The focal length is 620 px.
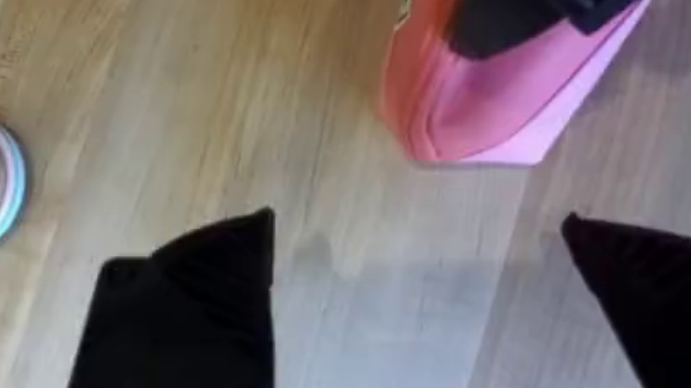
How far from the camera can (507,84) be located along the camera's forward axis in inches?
8.79

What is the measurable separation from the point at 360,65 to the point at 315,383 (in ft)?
0.499

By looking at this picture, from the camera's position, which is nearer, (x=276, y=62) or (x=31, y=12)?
(x=276, y=62)

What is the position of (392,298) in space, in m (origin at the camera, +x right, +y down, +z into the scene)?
(0.021, 0.047, 0.284)

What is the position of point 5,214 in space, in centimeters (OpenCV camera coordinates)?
(-18.6, 1.1, 32.3)

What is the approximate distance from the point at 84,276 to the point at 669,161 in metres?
0.281

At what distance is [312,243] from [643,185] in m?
0.142

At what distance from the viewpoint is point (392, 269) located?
286mm

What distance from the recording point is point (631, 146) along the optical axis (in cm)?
27.4

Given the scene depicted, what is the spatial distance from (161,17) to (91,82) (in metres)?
0.055

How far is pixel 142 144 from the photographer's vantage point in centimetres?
32.6

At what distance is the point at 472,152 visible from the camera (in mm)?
257

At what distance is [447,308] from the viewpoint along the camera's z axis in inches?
10.95

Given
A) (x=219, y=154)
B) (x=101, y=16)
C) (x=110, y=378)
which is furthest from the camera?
(x=101, y=16)

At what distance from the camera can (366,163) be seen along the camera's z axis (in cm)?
29.7

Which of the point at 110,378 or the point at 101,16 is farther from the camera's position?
the point at 101,16

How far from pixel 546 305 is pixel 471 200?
0.175ft

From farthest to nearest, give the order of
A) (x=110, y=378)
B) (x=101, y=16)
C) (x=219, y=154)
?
(x=101, y=16), (x=219, y=154), (x=110, y=378)

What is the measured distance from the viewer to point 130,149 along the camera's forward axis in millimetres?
328

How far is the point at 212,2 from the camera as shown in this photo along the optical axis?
331mm

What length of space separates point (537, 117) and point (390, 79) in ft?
0.196

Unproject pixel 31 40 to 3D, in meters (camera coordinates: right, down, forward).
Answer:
(-0.187, -0.092, 0.355)
